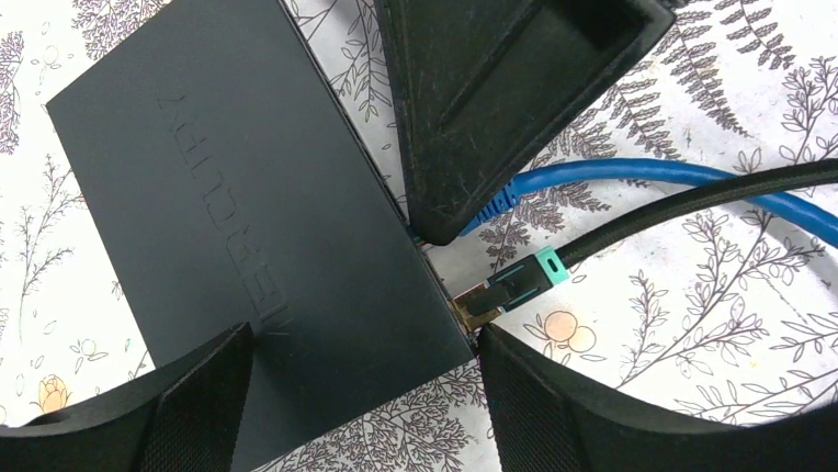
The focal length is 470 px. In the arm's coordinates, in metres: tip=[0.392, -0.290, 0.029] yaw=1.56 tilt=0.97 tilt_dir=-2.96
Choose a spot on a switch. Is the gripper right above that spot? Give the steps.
Switch: at (238, 220)
Going straight down, the gripper lands at: (368, 327)
Error right in the image ≈ -0.042 m
Error up in the image ≈ 0.035 m
Image right, in the arm's axes = (cos(yaw), sin(yaw)) = (cos(1.56), sin(1.56)) = (0.011, 1.000)
Image up, in the arm's axes = (-sin(yaw), cos(yaw)) = (-1.000, 0.011)
Move = error right × image right + error up × image up = -0.042 × (0.011, 1.000) + 0.035 × (-1.000, 0.011) = (-0.035, -0.042) m
New position = tip + move = (0.392, -0.290) + (-0.035, -0.042) = (0.357, -0.332) m
Distance to move = √((-0.035)² + (-0.042)²) = 0.055 m
Lined up (within 0.02 m)? 0.055 ≥ 0.02, so no
